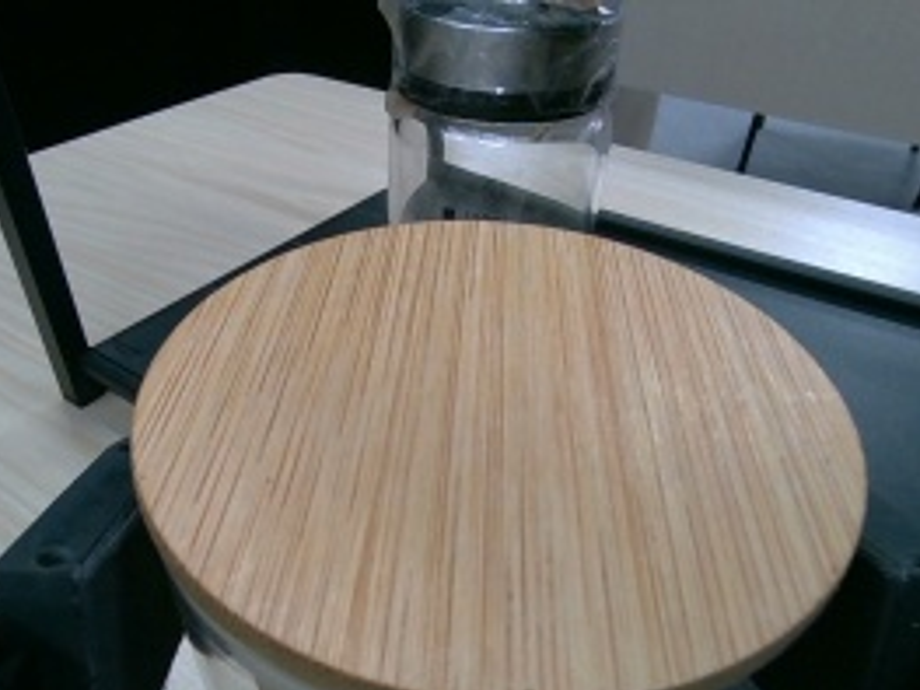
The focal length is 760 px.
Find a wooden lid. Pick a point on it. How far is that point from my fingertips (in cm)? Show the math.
Where the fingertips would meet: at (440, 465), depth ~ 11.2 cm
Wooden lid: at (501, 464), depth ~ 5.7 cm
Ahead = object depth - fingertip depth = 5.7 - 11.2 = -5.5 cm
Right of the fingertips ~ 0.0 cm
Down from the fingertips ~ -0.3 cm
Straight-line distance = sqrt(ahead**2 + right**2 + down**2) = sqrt((-5.5)**2 + 0.0**2 + (-0.3)**2) = 5.5 cm
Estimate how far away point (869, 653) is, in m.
0.064
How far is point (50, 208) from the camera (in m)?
0.368
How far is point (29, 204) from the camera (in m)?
0.208
